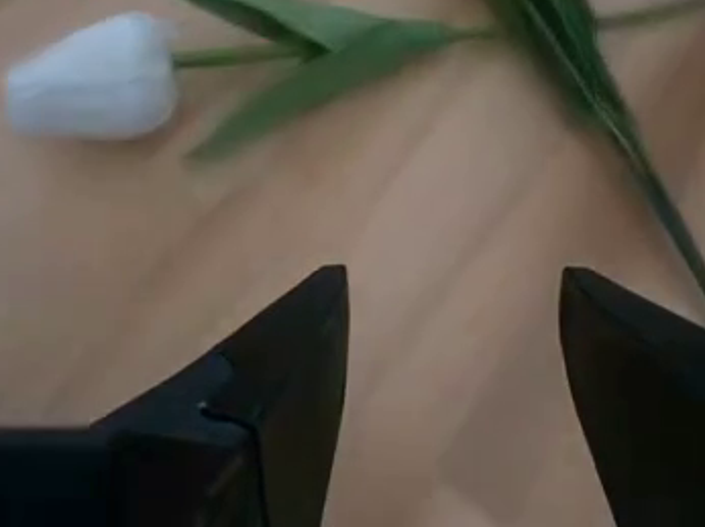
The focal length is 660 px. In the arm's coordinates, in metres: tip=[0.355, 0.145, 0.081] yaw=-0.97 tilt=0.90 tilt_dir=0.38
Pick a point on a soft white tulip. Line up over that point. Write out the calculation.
Soft white tulip: pixel (94, 80)
Spot straight below the gripper: (360, 402)
Gap right in the picture: about -0.079 m
Gap up in the picture: about 0.070 m
Picture right, in the arm's axes = (cos(yaw), sin(yaw)) = (cos(-0.97), sin(-0.97)) = (0.565, -0.825)
Picture up, in the arm's axes = (-sin(yaw), cos(yaw)) = (0.825, 0.565)
Move = gap right * picture right + gap up * picture up = -0.079 * (0.565, -0.825) + 0.070 * (0.825, 0.565) = (0.013, 0.105) m
New position = tip + move = (0.355, 0.145) + (0.013, 0.105) = (0.368, 0.250) m
Length of the move = sqrt(0.013^2 + 0.105^2) = 0.106 m
Lined up to begin with (within 0.02 m)? 0.106 >= 0.02, so no
